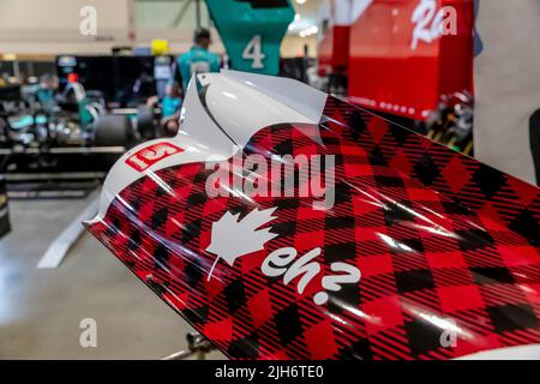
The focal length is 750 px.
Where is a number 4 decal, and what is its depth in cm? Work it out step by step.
Pixel: (255, 53)
Edge pixels: (255, 35), (256, 69)
Size in the image = sqrt((256 - 255)^2 + (69 - 35)^2) = 34 px
Physical size: about 19.0 cm
Depth = focal length * physical size / size in the image = 750 * 19.0 / 34 = 419.1 cm
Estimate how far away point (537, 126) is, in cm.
333.7
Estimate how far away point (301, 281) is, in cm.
263.0
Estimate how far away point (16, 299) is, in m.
4.968
